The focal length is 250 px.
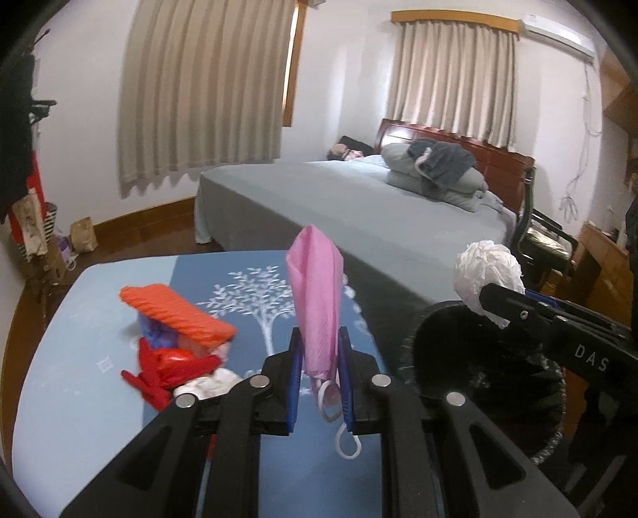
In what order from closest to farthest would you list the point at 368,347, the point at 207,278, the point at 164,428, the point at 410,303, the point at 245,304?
the point at 164,428 → the point at 368,347 → the point at 245,304 → the point at 207,278 → the point at 410,303

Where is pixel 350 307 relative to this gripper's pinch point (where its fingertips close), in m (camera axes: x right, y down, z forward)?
(0.052, 0.025, 0.272)

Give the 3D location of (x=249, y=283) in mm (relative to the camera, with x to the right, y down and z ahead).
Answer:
(-122, 20, 416)

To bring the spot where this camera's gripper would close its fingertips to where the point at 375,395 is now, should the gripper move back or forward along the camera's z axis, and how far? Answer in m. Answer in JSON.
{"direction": "back", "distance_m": 0.058}

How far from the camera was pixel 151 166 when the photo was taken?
4.819 feet

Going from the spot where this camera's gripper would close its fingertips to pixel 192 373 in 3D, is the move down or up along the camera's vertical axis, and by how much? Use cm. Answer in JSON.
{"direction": "down", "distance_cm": 6.8}

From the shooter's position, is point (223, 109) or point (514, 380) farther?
point (223, 109)

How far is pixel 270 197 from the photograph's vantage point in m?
1.026

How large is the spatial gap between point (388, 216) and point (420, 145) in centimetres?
81.8

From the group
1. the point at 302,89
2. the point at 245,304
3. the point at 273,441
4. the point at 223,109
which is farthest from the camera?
the point at 302,89

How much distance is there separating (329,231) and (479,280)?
67.7 centimetres

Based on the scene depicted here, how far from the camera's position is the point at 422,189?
1.432 m

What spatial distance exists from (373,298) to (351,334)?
35.4 cm

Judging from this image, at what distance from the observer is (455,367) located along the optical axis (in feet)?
1.281

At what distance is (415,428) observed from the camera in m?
0.053

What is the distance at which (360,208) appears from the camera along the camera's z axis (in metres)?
0.985

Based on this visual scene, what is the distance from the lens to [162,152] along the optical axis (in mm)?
1469

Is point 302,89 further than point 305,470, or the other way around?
point 302,89

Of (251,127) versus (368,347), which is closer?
(368,347)

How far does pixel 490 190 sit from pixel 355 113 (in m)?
1.943

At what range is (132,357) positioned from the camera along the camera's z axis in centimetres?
24.5

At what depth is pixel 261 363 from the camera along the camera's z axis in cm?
28.4

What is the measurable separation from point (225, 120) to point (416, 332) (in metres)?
2.167

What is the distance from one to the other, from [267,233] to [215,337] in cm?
80.3

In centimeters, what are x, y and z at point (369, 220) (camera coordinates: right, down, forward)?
(18.4, -18.6, 86.8)

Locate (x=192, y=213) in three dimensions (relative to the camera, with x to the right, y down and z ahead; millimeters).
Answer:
(-1145, -525, 1953)

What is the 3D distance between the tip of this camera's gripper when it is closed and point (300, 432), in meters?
0.157
